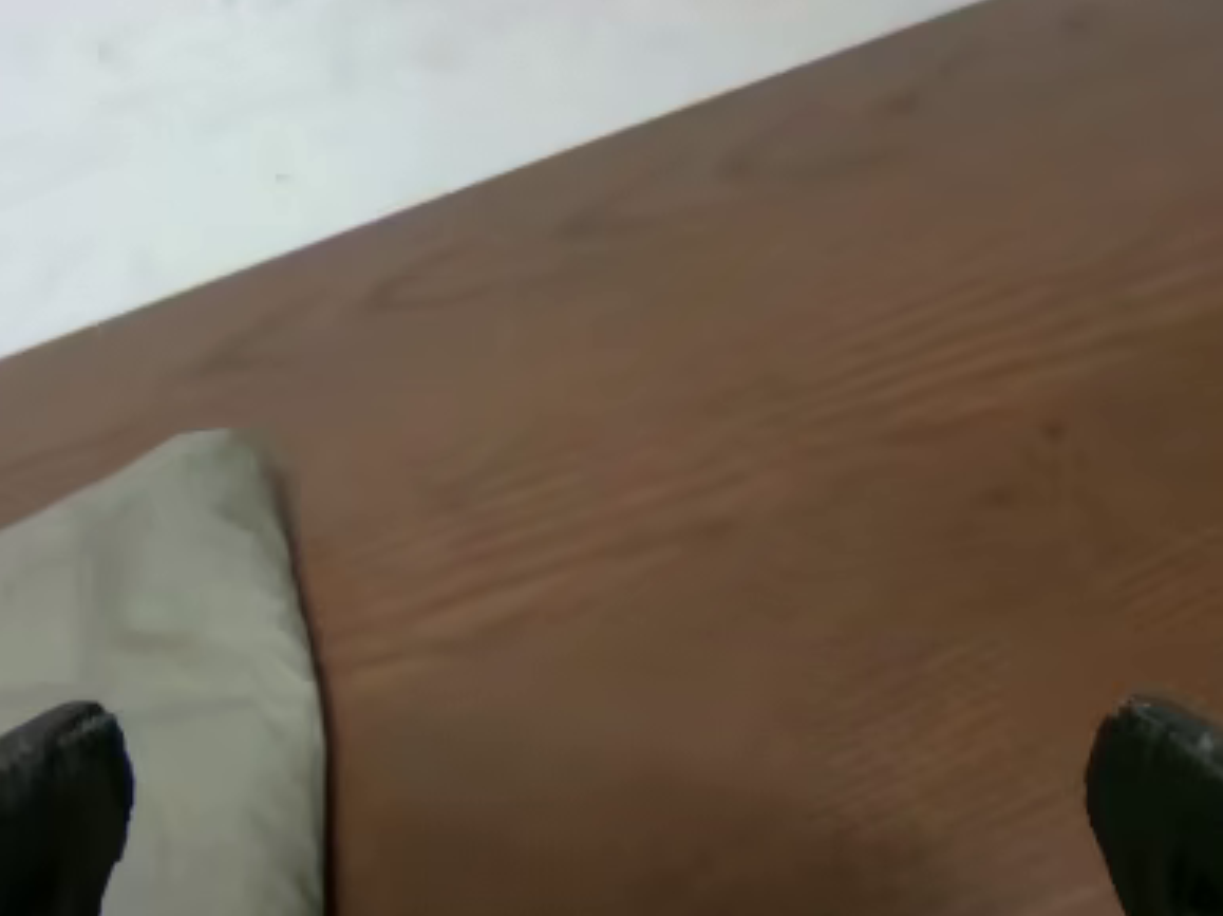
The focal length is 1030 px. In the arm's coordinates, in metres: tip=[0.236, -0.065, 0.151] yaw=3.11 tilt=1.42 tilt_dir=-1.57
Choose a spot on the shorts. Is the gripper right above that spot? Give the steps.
Shorts: at (71, 645)
Going straight down, the gripper lands: below the picture
Gap right in the picture ~ -0.205 m
Gap up in the picture ~ 0.165 m
Picture right, in the arm's axes = (cos(yaw), sin(yaw)) = (cos(3.11), sin(3.11)) = (-1.000, 0.032)
Picture up, in the arm's axes = (-sin(yaw), cos(yaw)) = (-0.032, -1.000)
Move = gap right * picture right + gap up * picture up = -0.205 * (-1.000, 0.032) + 0.165 * (-0.032, -1.000) = (0.200, -0.172) m
Target = tip + move = (0.236, -0.065) + (0.200, -0.172) = (0.436, -0.237) m
Distance to move = sqrt(0.200**2 + (-0.172)**2) = 0.264 m
Lined up (within 0.02 m)? 0.264 >= 0.02, so no
